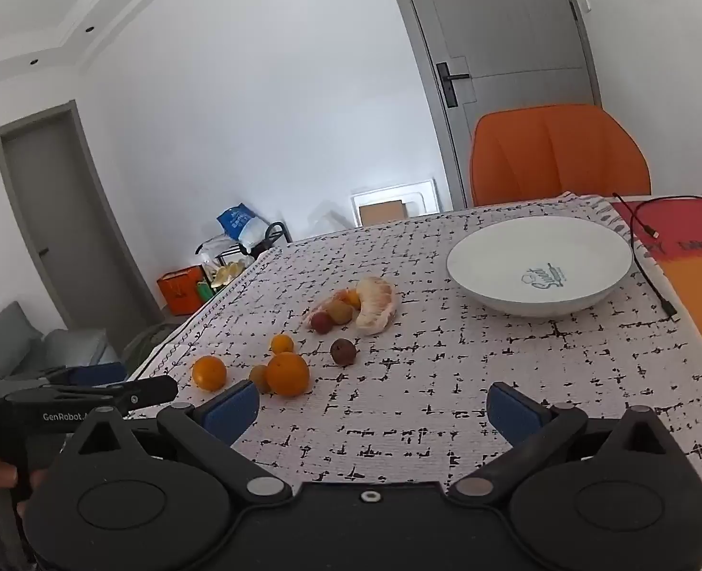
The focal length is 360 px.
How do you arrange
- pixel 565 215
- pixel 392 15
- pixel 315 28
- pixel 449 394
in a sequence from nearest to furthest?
pixel 449 394, pixel 565 215, pixel 392 15, pixel 315 28

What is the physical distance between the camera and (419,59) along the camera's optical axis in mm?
1460

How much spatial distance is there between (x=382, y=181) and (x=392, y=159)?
0.444 feet

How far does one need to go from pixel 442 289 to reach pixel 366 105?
1.576m

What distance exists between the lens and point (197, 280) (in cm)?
240.2

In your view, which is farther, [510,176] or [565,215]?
[510,176]

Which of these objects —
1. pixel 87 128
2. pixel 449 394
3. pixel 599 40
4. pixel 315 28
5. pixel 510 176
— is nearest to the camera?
pixel 449 394

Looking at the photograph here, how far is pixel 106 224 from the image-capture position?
230.1 cm

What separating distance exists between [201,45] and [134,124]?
80.9 cm

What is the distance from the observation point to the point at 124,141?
2.145m

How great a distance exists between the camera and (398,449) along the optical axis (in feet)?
0.748

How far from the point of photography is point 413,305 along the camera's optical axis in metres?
0.391

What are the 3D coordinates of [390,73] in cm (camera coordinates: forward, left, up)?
(155.0, -18.3, 106.0)

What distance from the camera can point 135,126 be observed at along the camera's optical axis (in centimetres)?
206.0

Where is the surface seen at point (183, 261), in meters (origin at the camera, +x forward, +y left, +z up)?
(2.557, 1.304, 0.191)

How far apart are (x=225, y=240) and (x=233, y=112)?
2.627 feet

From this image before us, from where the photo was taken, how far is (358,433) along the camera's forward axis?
0.254 m

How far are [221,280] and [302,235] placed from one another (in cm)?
62.5

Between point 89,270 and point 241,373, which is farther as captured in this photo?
point 89,270

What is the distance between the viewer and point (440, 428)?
9.19 inches

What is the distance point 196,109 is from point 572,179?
2.116 m

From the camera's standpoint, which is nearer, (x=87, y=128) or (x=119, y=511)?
(x=119, y=511)

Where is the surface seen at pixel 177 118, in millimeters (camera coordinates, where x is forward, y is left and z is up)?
(1974, 1160, 1110)
